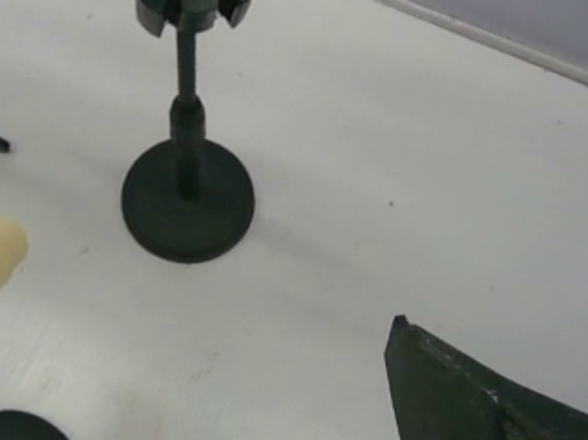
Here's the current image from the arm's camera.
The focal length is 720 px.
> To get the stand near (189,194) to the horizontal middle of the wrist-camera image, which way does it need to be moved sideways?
Right
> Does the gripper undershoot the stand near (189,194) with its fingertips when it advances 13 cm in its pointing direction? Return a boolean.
True
